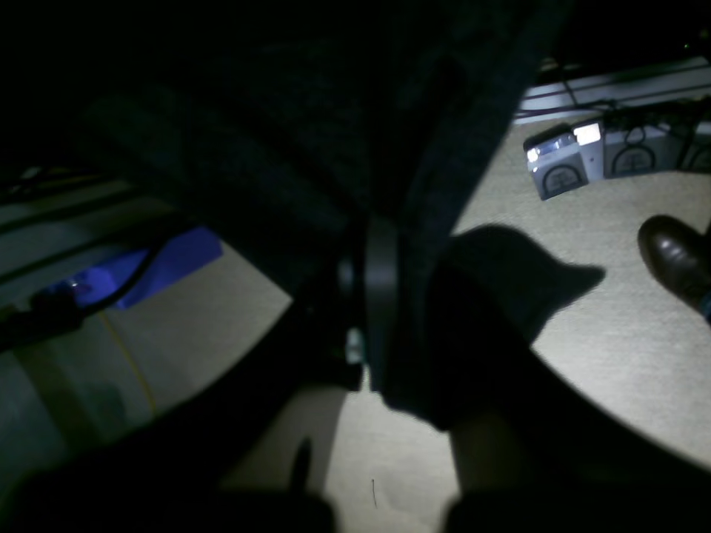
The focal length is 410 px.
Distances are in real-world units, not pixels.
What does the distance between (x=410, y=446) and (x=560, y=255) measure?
77.9cm

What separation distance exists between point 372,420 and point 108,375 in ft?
3.384

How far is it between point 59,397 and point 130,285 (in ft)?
5.970

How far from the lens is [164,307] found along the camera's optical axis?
139.3 centimetres

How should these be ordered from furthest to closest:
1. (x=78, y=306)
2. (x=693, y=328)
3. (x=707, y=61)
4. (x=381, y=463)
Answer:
(x=381, y=463) → (x=693, y=328) → (x=707, y=61) → (x=78, y=306)

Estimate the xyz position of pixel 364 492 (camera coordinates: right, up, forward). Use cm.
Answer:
(3.3, -79.4, 142.4)

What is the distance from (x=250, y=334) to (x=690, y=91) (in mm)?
1247

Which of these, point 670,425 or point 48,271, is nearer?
point 48,271

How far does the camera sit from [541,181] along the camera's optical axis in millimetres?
812

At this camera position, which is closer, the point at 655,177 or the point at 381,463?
the point at 655,177

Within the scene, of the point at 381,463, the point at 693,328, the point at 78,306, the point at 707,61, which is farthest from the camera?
the point at 381,463

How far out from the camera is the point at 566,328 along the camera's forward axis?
3.098 feet

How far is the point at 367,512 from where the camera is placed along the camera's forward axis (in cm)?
145.9

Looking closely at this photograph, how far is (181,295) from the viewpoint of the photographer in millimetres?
1350

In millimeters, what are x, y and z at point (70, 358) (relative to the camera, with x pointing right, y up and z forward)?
(-1069, -349, 1632)

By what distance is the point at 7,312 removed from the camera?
280mm

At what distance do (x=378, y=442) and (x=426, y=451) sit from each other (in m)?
0.158

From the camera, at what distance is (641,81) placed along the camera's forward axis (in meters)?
0.651

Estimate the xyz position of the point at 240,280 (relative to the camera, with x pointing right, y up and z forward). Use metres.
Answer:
(-0.340, -0.041, 1.256)

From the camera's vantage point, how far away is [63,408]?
1.759 m

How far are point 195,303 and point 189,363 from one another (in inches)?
9.94

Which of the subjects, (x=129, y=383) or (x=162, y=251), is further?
(x=129, y=383)

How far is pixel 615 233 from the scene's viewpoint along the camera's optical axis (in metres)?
0.827
